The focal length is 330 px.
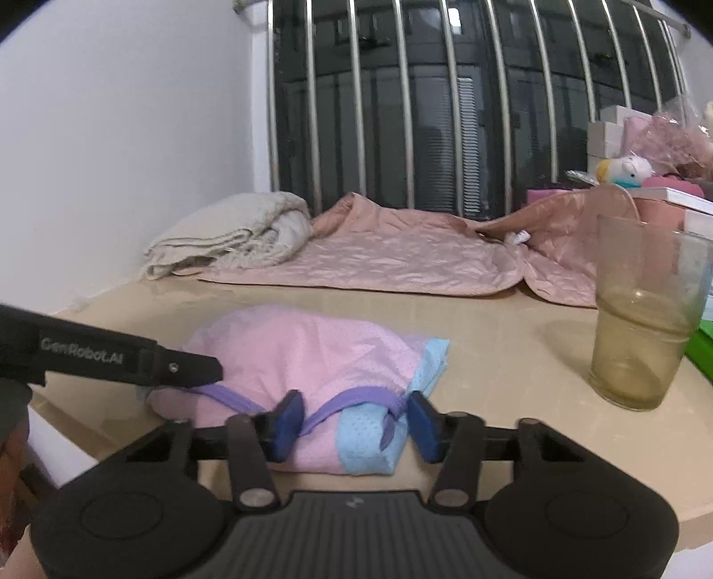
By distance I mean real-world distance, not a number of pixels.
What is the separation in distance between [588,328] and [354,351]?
9.05 inches

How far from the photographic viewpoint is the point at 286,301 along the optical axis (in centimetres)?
36.4

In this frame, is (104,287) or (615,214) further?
(104,287)

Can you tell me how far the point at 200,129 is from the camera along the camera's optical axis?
714mm

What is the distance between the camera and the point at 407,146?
0.77 meters

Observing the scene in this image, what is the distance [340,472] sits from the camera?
0.12 meters

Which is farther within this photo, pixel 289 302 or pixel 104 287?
pixel 104 287

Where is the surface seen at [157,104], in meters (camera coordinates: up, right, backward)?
(0.512, -0.465, -0.549)

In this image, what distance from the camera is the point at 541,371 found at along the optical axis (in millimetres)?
197

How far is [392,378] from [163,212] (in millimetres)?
737

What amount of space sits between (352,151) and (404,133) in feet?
0.53

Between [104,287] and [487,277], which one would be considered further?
[104,287]

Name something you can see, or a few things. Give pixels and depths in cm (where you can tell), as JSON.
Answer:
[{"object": "pink garment", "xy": [312, 356], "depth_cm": 17.7}, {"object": "glass tumbler", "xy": [647, 320]}, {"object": "pink quilt", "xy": [400, 258]}, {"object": "plush toy", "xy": [624, 171]}]

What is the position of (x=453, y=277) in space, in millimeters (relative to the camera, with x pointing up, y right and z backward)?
(55, 122, -395)

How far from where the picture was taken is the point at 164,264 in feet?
1.79

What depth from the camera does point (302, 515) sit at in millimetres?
51

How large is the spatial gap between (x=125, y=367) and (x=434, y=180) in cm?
89.1

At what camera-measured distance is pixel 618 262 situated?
0.455 feet
